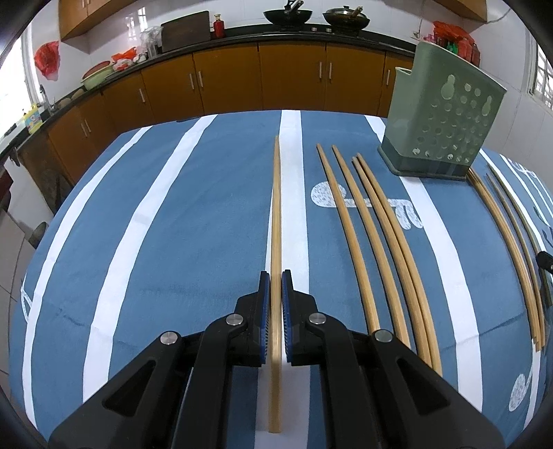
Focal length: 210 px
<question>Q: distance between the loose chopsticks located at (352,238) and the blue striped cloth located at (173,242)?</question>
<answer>~5.3 inches</answer>
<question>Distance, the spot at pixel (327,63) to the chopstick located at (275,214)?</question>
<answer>Looks like 48.7 inches.</answer>
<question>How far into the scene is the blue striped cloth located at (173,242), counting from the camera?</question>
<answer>I'd say 6.0 inches.</answer>
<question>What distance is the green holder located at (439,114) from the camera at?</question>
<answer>5.3 inches or so.</answer>
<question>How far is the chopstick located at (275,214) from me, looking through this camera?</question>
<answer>Close to 6.5 inches.</answer>
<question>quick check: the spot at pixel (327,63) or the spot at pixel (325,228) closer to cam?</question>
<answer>The spot at pixel (325,228).</answer>
